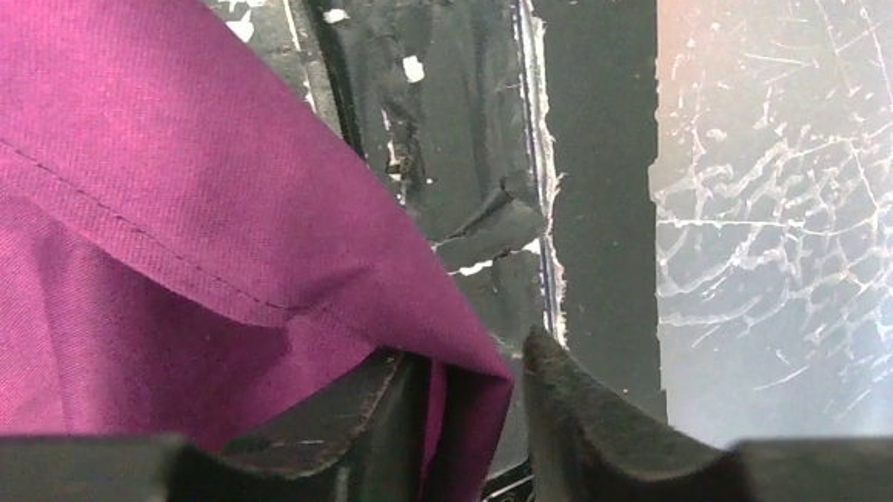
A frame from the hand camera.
The lateral move that lines the hand up with the purple cloth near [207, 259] is 55mm to the left.
